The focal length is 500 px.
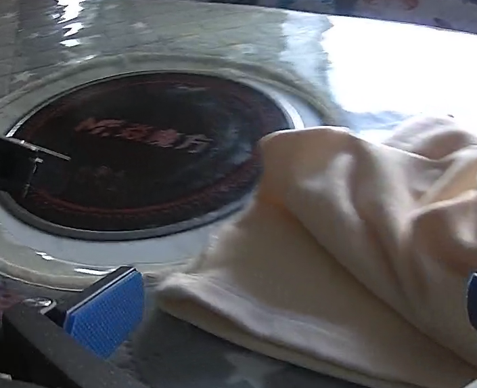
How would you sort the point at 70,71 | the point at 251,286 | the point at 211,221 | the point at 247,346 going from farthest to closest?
1. the point at 70,71
2. the point at 211,221
3. the point at 251,286
4. the point at 247,346

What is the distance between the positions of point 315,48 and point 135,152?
9.60 inches

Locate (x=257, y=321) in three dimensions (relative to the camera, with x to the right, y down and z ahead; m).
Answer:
(0.008, 0.055, 0.215)

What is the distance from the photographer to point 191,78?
0.46 m

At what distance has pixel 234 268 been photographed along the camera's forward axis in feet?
0.81

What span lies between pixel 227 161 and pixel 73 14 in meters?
0.44

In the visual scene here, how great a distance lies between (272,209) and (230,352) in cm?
9.5

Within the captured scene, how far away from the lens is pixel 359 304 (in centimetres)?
22.4

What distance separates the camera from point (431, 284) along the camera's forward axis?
0.643 ft

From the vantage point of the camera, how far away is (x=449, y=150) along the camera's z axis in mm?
269

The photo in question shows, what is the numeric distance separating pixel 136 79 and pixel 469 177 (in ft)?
1.07

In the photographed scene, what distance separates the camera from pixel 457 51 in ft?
1.64

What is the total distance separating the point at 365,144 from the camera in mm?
274

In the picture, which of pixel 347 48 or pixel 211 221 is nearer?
pixel 211 221

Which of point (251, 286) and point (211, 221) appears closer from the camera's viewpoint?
point (251, 286)

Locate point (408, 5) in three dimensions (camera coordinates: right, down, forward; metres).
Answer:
(0.593, -0.663, 1.618)

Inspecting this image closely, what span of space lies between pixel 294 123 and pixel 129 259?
0.586 ft

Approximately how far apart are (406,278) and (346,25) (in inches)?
17.24

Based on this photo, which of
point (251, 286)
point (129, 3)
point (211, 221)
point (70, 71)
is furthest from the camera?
point (129, 3)

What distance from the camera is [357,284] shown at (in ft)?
0.77

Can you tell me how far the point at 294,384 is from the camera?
199 millimetres

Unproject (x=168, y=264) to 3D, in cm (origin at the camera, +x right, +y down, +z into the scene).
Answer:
(-3.7, 3.7, 26.2)
